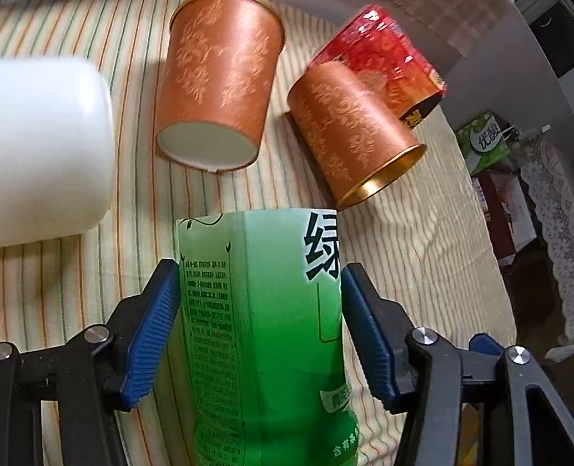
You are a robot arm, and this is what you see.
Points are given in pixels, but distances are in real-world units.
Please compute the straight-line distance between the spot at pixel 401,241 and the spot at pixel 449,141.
21.3 cm
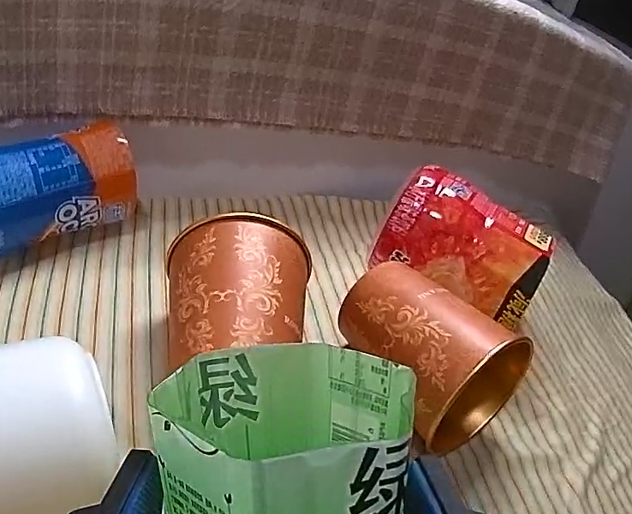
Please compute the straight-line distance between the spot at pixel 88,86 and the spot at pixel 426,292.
23.2 cm
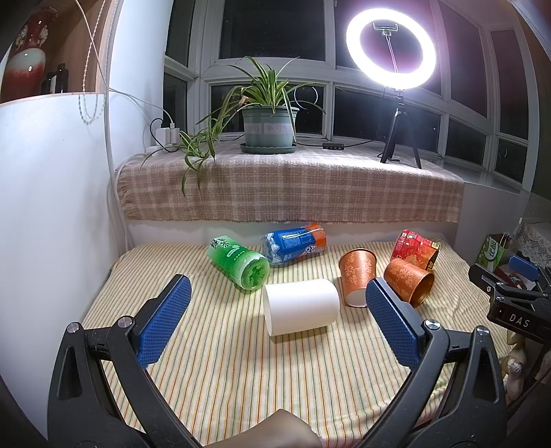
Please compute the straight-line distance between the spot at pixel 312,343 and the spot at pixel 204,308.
17.8 cm
